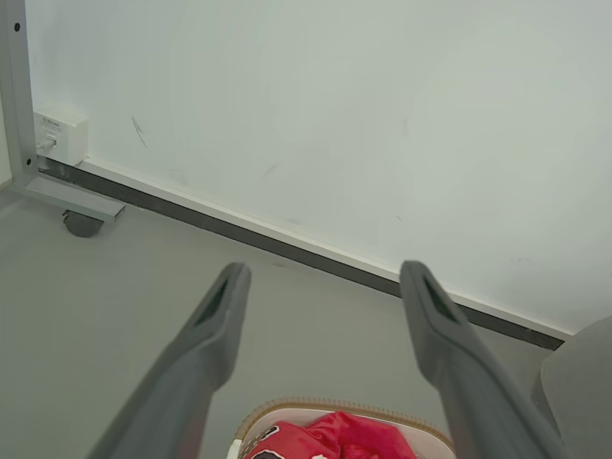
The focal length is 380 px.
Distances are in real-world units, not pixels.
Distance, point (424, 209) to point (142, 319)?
Around 55.8 centimetres.
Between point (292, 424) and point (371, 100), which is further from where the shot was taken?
Point (371, 100).
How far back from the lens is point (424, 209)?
Around 74.6 centimetres.
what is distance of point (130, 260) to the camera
Around 71.0 centimetres.
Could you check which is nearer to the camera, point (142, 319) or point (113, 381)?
Point (113, 381).
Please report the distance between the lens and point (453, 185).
Around 70.9 centimetres.
